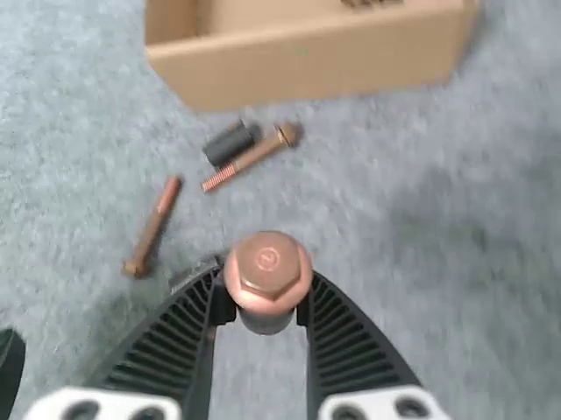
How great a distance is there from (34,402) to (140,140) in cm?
19.6

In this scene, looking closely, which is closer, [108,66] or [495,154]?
[495,154]

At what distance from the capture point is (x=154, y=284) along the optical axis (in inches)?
10.56

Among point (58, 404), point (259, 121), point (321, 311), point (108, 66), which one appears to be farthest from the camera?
point (108, 66)

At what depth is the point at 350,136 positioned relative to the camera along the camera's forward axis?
0.268 m

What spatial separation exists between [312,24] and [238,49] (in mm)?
45

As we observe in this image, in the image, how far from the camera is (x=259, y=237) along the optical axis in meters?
0.111

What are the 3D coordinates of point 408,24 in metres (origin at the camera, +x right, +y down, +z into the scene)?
(0.064, -0.099, 0.211)

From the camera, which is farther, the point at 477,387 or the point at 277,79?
the point at 277,79

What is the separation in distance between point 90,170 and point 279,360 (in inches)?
8.10

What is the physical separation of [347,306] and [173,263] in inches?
7.43

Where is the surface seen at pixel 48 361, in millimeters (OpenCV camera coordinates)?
(-163, 103, 269)

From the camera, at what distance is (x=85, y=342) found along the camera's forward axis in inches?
10.51

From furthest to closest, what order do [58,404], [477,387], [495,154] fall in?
[495,154]
[477,387]
[58,404]

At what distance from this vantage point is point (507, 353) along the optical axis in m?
0.211

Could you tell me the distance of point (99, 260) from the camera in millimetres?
284

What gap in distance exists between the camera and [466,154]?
0.809ft

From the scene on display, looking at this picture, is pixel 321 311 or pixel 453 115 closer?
pixel 321 311

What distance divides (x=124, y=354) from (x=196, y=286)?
0.106 feet

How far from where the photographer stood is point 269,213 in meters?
0.265

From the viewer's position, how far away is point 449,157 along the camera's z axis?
0.249m

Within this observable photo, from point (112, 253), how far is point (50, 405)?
0.228 metres

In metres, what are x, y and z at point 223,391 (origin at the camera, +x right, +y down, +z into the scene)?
(-0.039, 0.109, 0.238)
